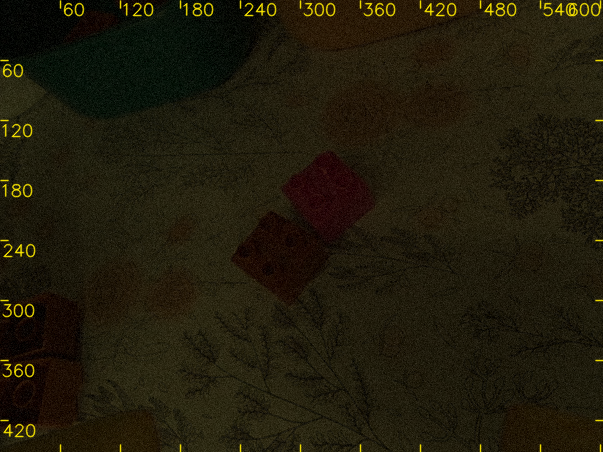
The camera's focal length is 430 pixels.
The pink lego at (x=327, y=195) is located 13.0 centimetres from the end effector's fingertips.
